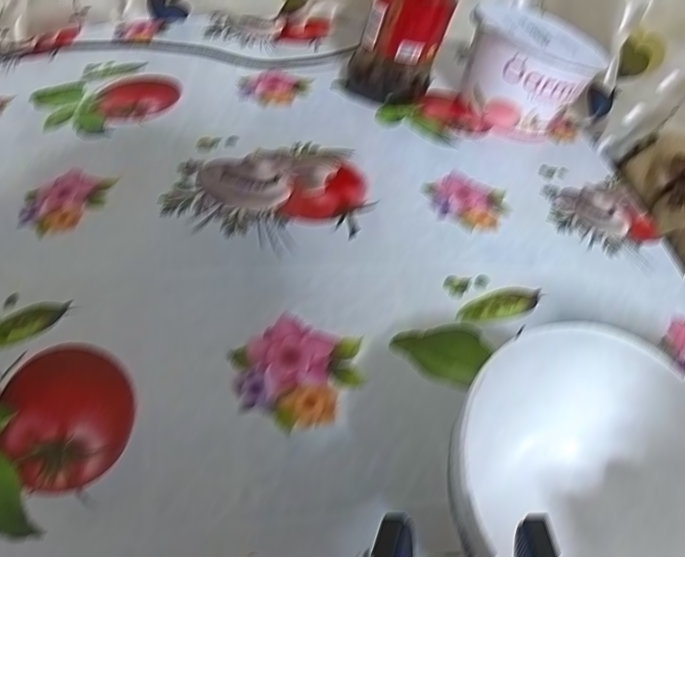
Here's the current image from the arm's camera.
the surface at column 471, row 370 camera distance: 23.9 cm.
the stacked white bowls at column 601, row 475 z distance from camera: 16.2 cm.
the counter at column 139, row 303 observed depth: 23.6 cm.
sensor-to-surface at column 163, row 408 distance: 20.3 cm.
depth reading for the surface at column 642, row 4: 38.5 cm.
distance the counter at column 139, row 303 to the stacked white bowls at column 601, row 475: 21.0 cm.
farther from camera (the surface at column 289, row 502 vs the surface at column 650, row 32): The surface at column 650, row 32.
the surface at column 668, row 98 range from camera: 51.8 cm.
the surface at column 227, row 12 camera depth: 45.6 cm.
